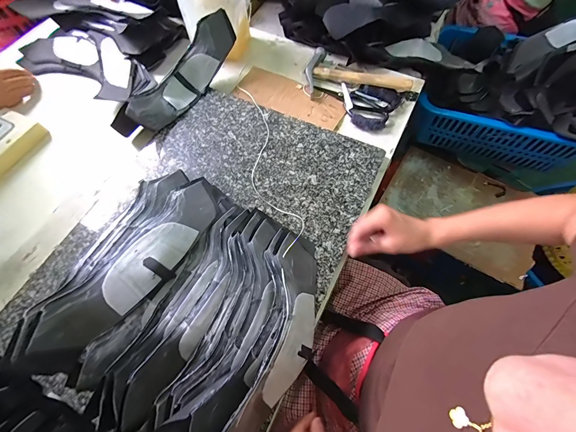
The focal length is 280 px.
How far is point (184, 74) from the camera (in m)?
0.555
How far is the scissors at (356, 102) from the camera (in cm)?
61.2
